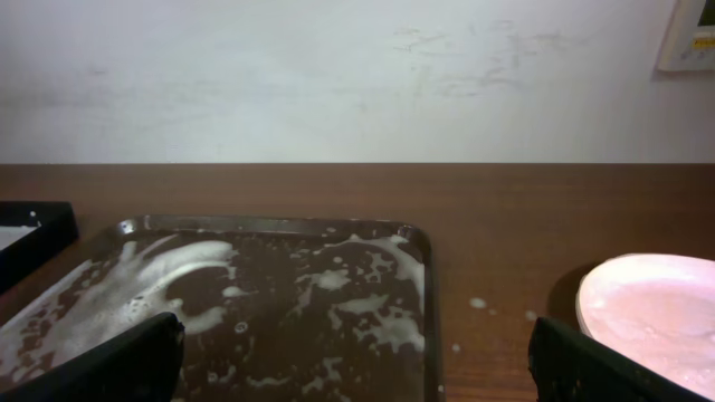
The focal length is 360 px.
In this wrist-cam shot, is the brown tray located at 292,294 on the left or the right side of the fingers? left
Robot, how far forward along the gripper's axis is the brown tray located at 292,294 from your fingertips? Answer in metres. 0.21
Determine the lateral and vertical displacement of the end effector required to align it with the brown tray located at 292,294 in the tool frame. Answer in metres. 0.06 to the left; 0.16 down
